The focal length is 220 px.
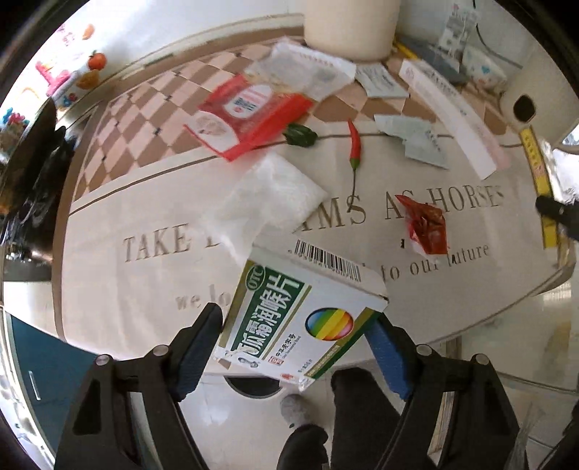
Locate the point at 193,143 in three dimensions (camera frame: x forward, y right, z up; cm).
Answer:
(27.7, -14.4, 14.1)

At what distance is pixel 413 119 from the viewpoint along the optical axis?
270mm

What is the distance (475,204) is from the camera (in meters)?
0.233

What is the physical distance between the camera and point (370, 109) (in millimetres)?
278

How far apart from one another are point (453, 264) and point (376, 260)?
107 millimetres

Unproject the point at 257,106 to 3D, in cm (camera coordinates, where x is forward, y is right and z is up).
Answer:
(27.8, -5.2, 19.5)

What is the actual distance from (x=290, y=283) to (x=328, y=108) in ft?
0.947

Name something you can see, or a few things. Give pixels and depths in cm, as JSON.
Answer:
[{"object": "carton", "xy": [300, 317], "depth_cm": 9.3}]

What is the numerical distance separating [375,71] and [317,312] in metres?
0.431

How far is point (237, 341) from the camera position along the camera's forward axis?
103 mm

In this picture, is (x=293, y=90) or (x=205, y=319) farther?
(x=293, y=90)

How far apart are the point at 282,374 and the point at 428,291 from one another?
191 mm

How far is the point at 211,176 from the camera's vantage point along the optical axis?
0.260 metres

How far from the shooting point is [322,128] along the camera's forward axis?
270 millimetres

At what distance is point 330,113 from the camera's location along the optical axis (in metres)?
0.277

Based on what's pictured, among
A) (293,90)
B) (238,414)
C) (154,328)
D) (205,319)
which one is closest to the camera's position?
(205,319)

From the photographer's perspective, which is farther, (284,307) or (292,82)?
(292,82)

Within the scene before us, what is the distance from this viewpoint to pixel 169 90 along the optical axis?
1.063ft
